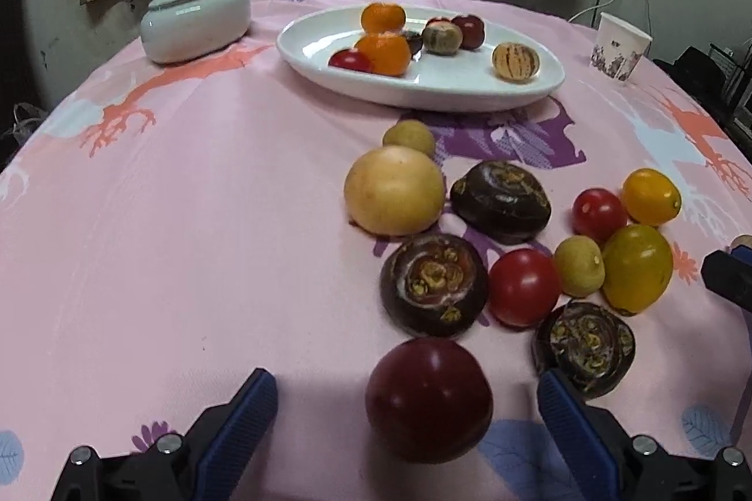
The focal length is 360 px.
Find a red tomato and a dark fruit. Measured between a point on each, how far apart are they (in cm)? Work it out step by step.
Red tomato: pixel (525, 285), depth ≈ 12.8 cm
Dark fruit: pixel (471, 26), depth ≈ 29.3 cm
Difference in the image plane ≈ 25.7 cm
Depth difference = 29.3 − 12.8 = 16.5 cm
Total distance = √(difference in the image plane² + depth difference²) = √(25.7² + 16.5²) = 30.5 cm
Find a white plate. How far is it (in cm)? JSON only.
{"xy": [433, 72], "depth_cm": 26.7}
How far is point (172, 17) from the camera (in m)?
0.233
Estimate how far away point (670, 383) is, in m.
0.130
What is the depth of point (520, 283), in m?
0.128
